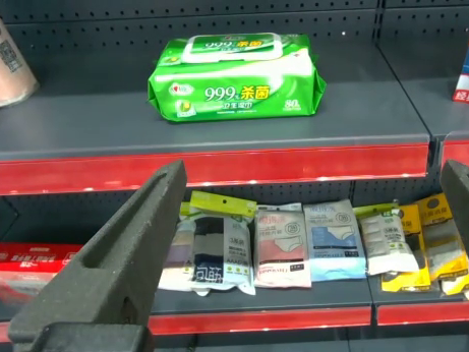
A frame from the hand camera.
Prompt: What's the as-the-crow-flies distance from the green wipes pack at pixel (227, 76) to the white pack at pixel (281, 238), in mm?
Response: 447

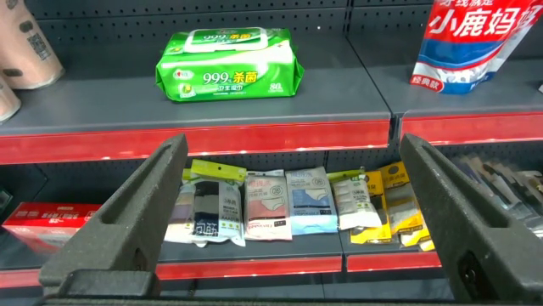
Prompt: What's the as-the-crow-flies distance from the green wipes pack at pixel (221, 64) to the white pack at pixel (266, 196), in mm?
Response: 446

